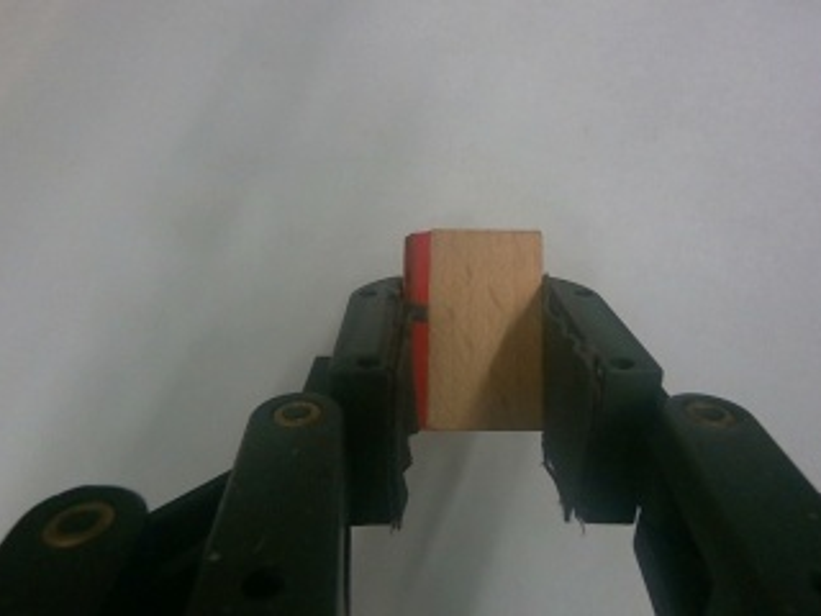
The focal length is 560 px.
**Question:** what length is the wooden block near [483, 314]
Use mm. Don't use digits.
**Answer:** thirty millimetres

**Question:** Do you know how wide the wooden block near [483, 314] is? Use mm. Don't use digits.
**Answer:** seventeen millimetres

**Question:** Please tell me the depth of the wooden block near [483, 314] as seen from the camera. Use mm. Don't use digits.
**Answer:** eighty-five millimetres

